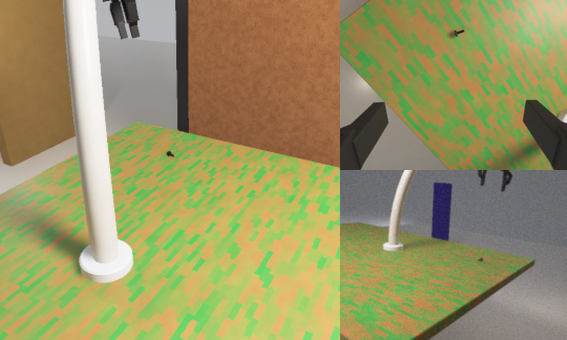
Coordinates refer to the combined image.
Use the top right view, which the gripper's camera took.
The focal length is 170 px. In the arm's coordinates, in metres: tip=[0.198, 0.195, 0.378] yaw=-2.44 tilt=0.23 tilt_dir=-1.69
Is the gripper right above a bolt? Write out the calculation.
Bolt: at (459, 32)
Where the gripper would land: (433, 64)
Error right in the image ≈ 0.060 m
Error up in the image ≈ 0.071 m
Image right, in the arm's axes = (cos(yaw), sin(yaw)) = (cos(-2.44), sin(-2.44)) = (-0.764, -0.645)
Image up, in the arm's axes = (-sin(yaw), cos(yaw)) = (0.645, -0.764)
Move = error right × image right + error up × image up = 0.060 × (-0.764, -0.645) + 0.071 × (0.645, -0.764) = (0.000, -0.093) m
Goal = tip + move = (0.198, 0.195) + (0.000, -0.093) = (0.198, 0.102) m
Distance to move = √(0.000² + (-0.093)²) = 0.093 m
Lined up (within 0.02 m)? 0.093 ≥ 0.02, so no
